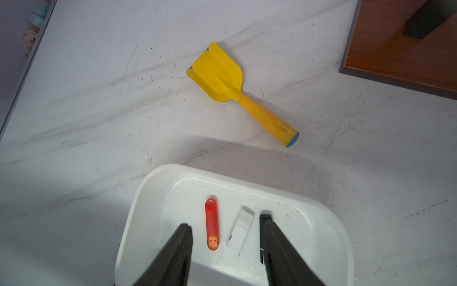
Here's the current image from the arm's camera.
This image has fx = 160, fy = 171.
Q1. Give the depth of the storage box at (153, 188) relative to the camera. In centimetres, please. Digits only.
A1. 22.4

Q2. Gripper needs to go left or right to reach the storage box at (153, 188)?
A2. left

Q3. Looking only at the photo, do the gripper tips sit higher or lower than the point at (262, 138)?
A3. lower

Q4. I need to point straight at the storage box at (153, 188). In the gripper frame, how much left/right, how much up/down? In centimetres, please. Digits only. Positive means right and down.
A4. [-10.3, 6.9]

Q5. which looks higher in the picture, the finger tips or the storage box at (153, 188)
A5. the storage box at (153, 188)

